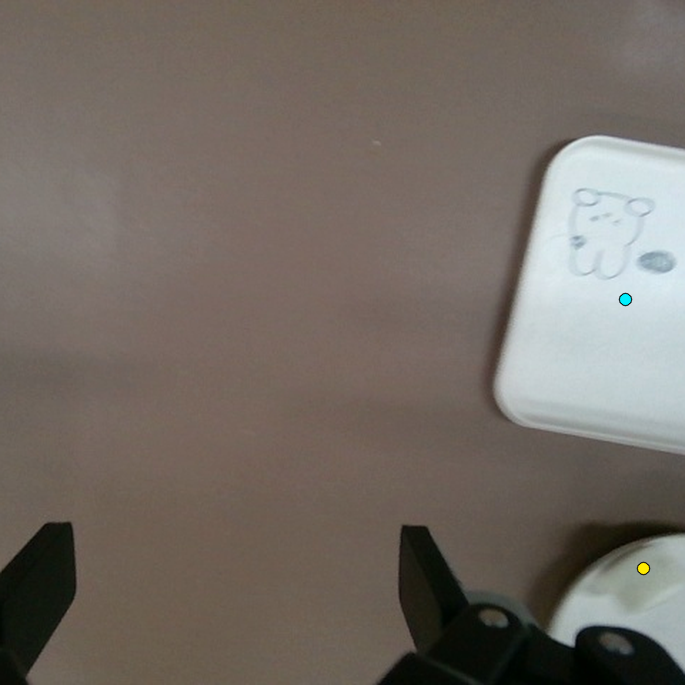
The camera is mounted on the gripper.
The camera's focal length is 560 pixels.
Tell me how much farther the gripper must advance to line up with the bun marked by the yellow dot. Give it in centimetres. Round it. Roughly 27 centimetres.
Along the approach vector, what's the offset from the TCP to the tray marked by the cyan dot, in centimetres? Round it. The tray marked by the cyan dot is 27 centimetres ahead.
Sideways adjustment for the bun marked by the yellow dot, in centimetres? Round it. 31 centimetres right, more or less.
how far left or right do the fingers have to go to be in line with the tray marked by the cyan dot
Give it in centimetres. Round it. Maybe 28 centimetres right.
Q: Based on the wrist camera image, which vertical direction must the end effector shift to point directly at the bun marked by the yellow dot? The answer is down.
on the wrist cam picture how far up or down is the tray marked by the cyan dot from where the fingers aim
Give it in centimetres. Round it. About 8 centimetres up.
